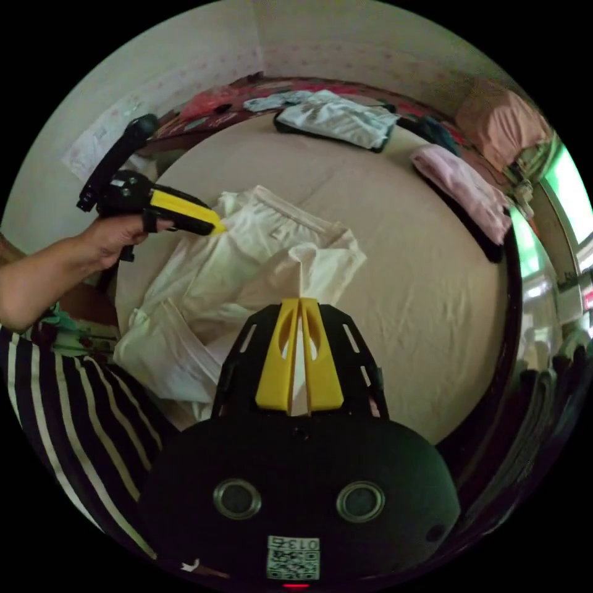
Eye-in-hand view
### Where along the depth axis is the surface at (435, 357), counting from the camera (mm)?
The depth is 220 mm.

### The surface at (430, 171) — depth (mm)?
263 mm from the camera.

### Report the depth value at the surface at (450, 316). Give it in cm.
It's roughly 23.2 cm from the lens.

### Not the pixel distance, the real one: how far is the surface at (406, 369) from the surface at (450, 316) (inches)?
My estimate is 5.0 in.

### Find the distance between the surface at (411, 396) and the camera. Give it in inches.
Estimated at 8.3 in.

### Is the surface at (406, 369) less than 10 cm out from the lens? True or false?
false

